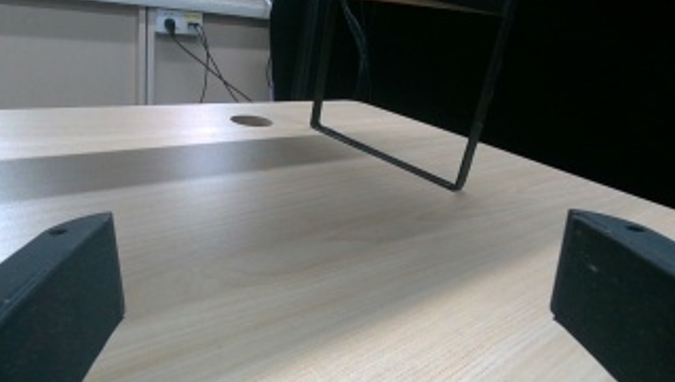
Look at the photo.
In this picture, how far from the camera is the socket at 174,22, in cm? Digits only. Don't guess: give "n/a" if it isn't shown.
159.1
